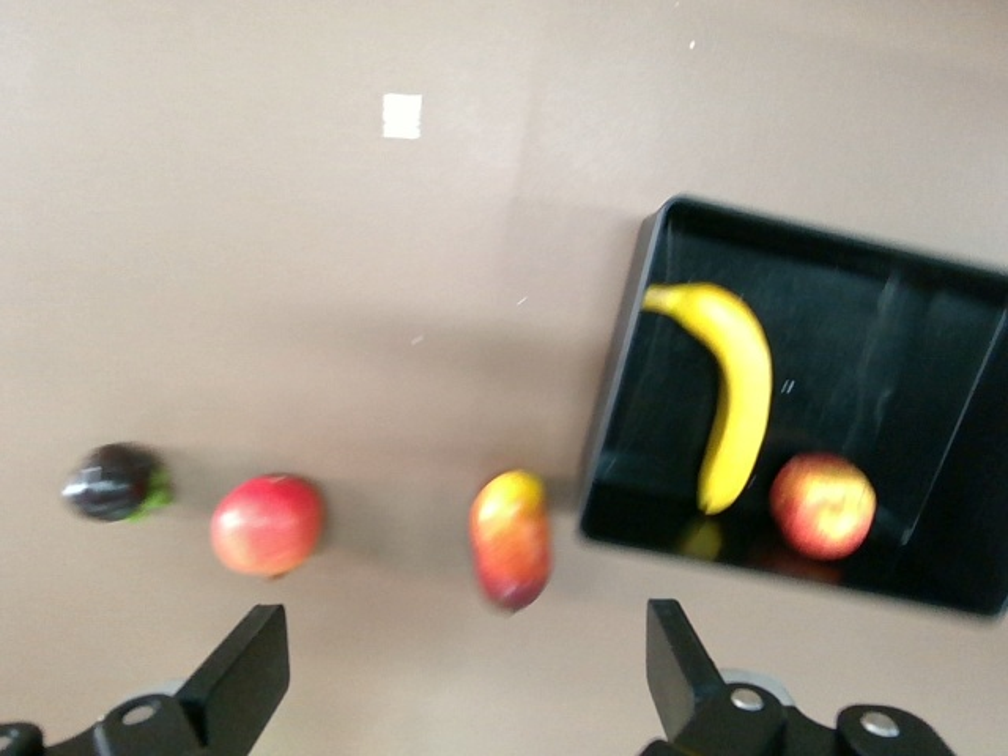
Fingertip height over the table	34.0 cm
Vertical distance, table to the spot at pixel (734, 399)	4.0 cm
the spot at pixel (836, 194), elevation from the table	0.0 cm
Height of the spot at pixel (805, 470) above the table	3.9 cm
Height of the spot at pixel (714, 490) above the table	3.4 cm
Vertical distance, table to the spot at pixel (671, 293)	1.9 cm
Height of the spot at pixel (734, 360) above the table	4.4 cm
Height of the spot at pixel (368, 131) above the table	0.0 cm
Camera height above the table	48.3 cm
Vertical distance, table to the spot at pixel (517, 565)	5.7 cm
